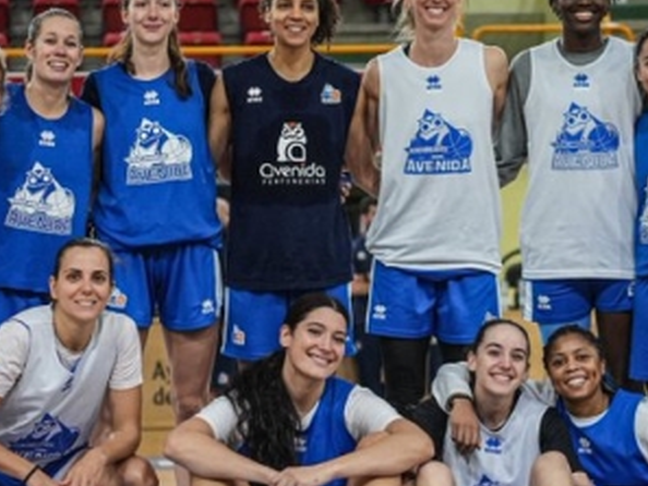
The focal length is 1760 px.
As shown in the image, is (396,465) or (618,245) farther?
(618,245)

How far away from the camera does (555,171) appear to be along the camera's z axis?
5696 millimetres

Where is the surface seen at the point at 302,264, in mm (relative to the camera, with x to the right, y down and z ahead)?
(-69, 69, 5552)

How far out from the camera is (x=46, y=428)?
16.7 ft

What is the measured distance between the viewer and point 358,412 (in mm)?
4962

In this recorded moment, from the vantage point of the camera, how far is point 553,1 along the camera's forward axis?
5793 mm

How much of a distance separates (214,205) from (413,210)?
0.66 m

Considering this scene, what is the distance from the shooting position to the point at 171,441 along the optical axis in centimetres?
485

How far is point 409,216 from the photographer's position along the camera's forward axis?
556cm

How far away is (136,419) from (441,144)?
4.43 feet

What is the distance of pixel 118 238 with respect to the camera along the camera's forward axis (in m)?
5.63

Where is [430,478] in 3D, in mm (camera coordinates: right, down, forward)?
(292, 643, 4797)

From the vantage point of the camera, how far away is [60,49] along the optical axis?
17.8ft

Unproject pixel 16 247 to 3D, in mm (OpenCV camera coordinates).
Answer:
(-950, 14, 5446)

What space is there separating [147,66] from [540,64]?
4.19ft

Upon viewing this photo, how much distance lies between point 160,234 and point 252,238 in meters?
0.29

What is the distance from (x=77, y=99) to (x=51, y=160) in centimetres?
31

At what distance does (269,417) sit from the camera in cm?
494

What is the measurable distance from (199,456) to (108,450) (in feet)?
0.98

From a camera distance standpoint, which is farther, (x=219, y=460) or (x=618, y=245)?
(x=618, y=245)
